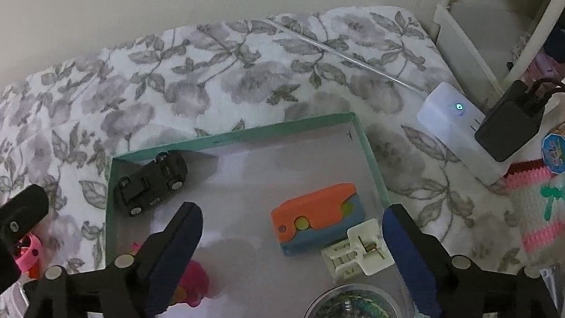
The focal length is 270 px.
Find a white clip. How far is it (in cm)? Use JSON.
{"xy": [359, 248], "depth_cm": 16.0}
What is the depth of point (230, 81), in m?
0.293
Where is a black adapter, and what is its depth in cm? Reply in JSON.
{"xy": [508, 124], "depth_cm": 17.5}
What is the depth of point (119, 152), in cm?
24.9
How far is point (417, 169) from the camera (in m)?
0.235
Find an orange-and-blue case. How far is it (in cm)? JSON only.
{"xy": [315, 218], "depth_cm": 19.3}
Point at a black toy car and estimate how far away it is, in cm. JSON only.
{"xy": [151, 182], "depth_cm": 20.5}
